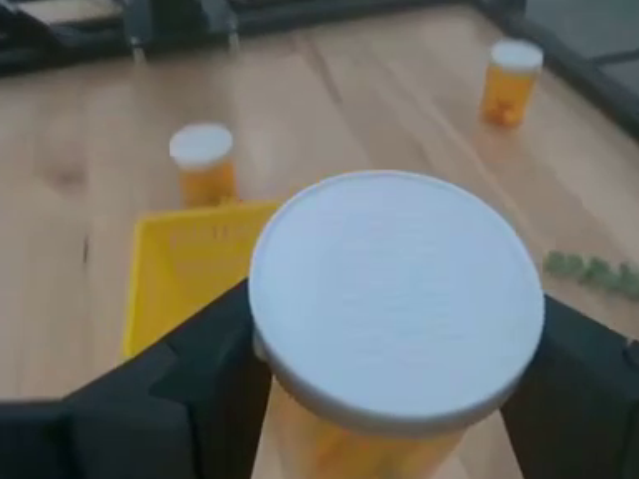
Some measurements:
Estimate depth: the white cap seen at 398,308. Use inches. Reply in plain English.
The camera is separated from the white cap seen at 398,308 by 3.2 inches.
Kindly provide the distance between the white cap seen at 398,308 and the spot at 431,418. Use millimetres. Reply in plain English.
The white cap seen at 398,308 and the spot at 431,418 are 16 millimetres apart.
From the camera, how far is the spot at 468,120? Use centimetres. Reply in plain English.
The spot at 468,120 sits 51.8 centimetres from the camera.
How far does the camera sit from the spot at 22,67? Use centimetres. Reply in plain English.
In this image, the depth of the spot at 22,67 is roughly 57.1 centimetres.
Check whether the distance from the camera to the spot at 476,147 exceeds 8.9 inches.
yes
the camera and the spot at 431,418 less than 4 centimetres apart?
no
